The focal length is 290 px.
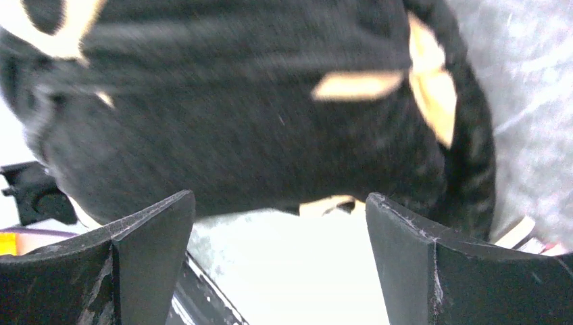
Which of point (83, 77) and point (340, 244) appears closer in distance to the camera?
point (83, 77)

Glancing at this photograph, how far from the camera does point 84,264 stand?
71 millimetres

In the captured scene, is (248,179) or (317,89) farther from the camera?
(248,179)

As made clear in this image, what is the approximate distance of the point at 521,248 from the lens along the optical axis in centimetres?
22.4

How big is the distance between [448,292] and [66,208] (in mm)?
498

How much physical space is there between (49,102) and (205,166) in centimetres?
10.6

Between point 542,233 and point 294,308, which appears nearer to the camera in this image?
point 542,233

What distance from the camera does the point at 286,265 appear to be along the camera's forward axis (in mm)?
345

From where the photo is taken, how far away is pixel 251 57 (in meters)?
0.150

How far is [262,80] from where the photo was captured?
155mm

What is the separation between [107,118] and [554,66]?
346 mm

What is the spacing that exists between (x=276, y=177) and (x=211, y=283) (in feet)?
0.907

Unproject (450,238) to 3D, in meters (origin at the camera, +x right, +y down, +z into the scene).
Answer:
(0.046, 0.022, 0.084)

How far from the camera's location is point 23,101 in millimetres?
193

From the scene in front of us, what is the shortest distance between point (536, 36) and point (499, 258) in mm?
288

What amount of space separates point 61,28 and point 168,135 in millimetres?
79

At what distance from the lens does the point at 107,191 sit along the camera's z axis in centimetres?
20.5

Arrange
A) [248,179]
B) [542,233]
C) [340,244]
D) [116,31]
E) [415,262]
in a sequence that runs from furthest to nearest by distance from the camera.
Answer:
[340,244], [542,233], [248,179], [116,31], [415,262]

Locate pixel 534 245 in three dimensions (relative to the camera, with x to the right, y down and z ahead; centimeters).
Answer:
(18.6, 6.4, 22.2)

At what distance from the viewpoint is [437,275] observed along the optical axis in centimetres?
7.7

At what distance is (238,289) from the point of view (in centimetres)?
37.3

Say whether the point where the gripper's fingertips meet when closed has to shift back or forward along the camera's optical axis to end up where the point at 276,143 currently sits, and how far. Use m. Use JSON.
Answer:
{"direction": "forward", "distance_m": 0.023}

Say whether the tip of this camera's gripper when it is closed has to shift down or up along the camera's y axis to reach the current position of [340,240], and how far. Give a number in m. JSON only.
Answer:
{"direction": "down", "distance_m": 0.066}

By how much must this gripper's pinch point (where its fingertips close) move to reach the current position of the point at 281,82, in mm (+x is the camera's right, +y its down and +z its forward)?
(0, -60, 7)

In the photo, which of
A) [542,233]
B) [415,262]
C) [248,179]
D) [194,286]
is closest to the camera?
[415,262]

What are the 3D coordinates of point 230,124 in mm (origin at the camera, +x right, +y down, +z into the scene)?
(-35, -21, 167)

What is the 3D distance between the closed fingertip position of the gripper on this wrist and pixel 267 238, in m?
0.226
